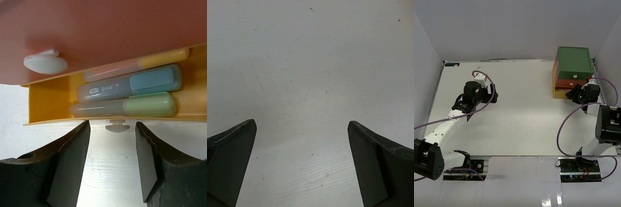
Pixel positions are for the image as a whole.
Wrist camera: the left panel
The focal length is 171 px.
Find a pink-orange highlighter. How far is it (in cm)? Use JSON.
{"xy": [136, 65], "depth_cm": 15.1}
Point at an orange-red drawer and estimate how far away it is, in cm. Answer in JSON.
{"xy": [132, 30], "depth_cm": 6.7}
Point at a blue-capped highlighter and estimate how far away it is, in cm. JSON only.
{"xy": [130, 87], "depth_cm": 15.9}
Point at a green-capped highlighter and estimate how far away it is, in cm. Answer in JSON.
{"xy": [123, 108], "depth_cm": 15.9}
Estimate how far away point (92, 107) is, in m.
0.180
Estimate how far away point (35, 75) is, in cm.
12.5
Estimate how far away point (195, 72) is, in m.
0.146
